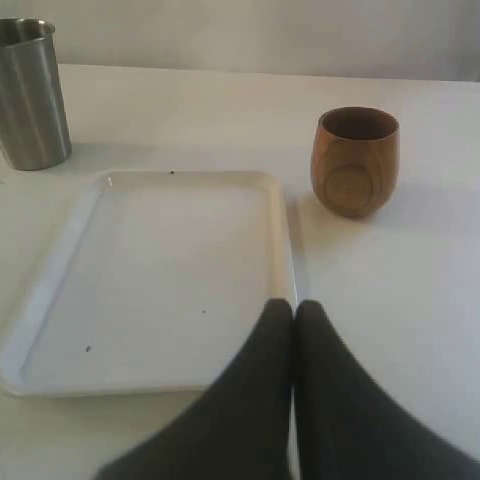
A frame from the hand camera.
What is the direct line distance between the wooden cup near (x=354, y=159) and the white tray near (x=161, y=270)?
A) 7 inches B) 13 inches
A) 7 inches

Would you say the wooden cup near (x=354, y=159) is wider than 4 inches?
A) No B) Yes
A) No

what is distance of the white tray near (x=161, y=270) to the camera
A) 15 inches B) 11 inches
A) 15 inches

